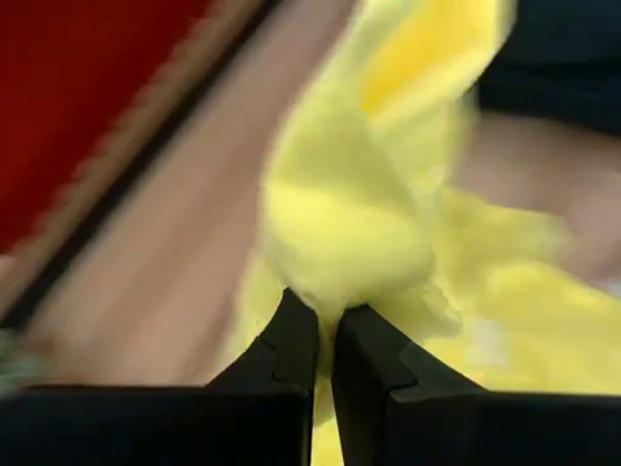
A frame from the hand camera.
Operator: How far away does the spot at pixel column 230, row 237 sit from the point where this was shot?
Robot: Roughly 381 mm from the viewpoint.
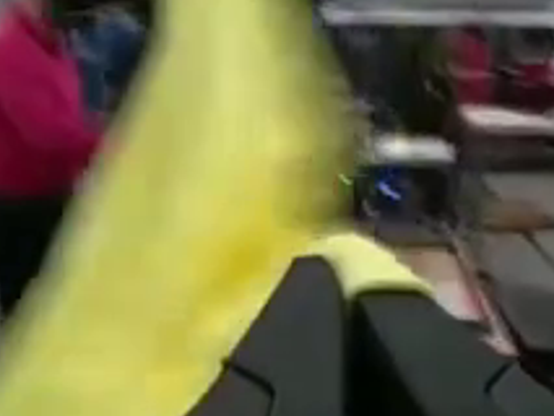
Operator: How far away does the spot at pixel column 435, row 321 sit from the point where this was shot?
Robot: Roughly 86 mm from the viewpoint.
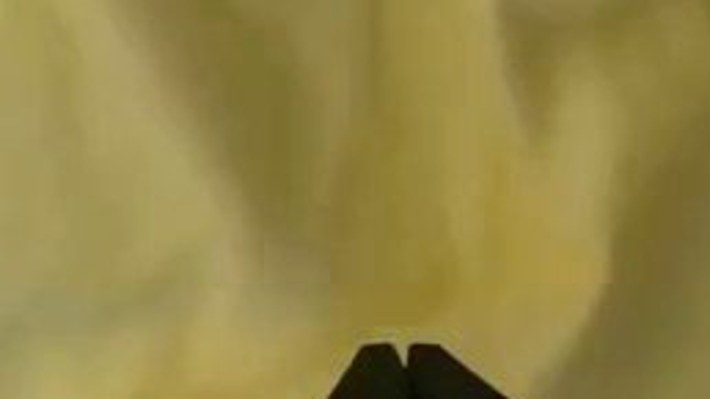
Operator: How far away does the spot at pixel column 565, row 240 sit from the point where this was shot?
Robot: Roughly 185 mm from the viewpoint.
